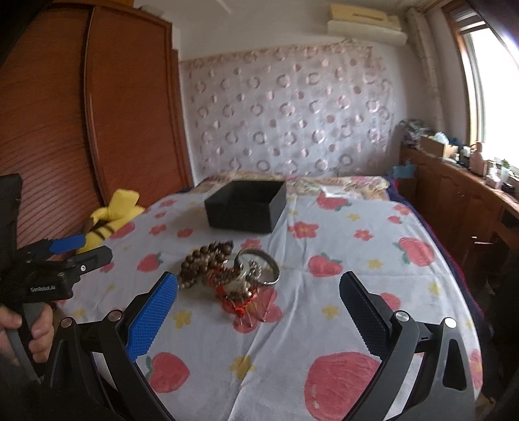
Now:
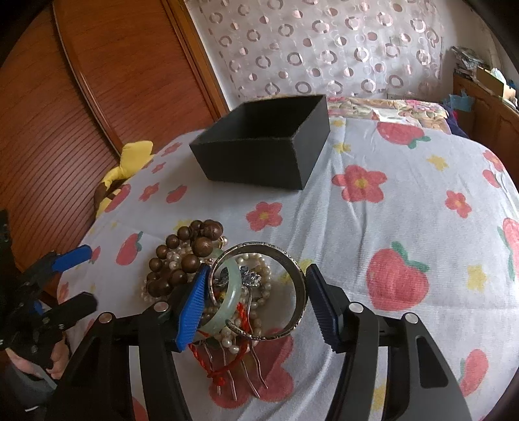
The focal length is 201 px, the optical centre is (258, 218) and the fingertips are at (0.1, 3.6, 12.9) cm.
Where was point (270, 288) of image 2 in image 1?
[261, 272]
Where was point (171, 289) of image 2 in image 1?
[198, 275]
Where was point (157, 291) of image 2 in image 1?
[190, 277]
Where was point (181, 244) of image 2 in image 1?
[203, 255]
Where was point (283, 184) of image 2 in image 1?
[260, 230]
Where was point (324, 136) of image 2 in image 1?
[283, 206]
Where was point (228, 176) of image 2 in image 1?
[226, 224]
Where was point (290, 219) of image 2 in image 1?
[266, 246]
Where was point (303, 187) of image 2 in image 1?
[271, 231]
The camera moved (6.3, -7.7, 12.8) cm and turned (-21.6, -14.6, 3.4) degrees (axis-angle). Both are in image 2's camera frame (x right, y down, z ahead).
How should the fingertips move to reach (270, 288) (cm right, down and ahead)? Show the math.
Same point in image 1: (261, 272)
Lens distortion: small
Corrected for the turn = (261, 272) rotated by (21.6, 14.6, -3.4) degrees = (314, 193)
Shift in y = 193 − 288 = -95 px
Pixels from centre = 193 − 218 = -25 px
Depth = (focal length × move down − pixels from centre × move ahead) ÷ shift = (201 × (-7.7) − (-25) × 12.8) ÷ (-95) = (-1547.7 − (-320)) ÷ (-95) = -1227.7 ÷ (-95) = 12.9 cm
Right of the camera ≈ 0.8 cm
Down from the camera ≈ 4.8 cm
Offset = (right, down, depth) − fingertips = (0.8, 4.8, 12.9) − (0.1, 3.6, 12.9) = (0.7, 1.2, 0.0) cm
Between the fingers? maybe
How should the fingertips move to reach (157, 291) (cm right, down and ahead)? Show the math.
Same point in image 1: (190, 277)
Lens distortion: too large to triangulate
Depth ≈ 12.4 cm
Right of the camera ≈ -7.3 cm
Down from the camera ≈ 5.3 cm
Offset = (right, down, depth) − fingertips = (-7.3, 5.3, 12.4) − (0.1, 3.6, 12.9) = (-7.4, 1.7, -0.5) cm
Between the fingers? no
